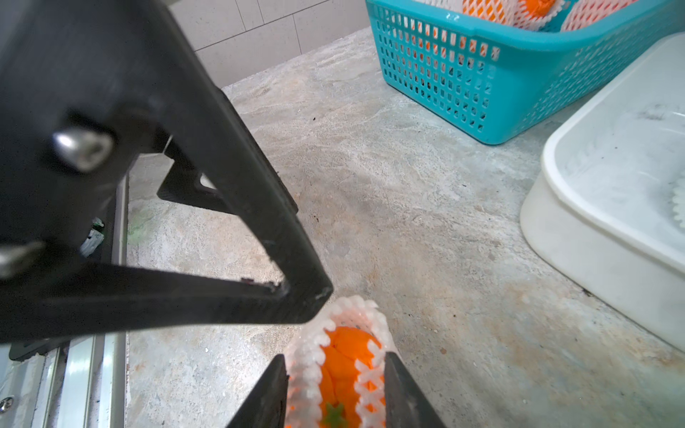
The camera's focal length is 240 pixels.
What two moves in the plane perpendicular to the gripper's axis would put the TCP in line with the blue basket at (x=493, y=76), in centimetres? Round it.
right 13; up 10
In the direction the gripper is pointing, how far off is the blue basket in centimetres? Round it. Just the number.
17
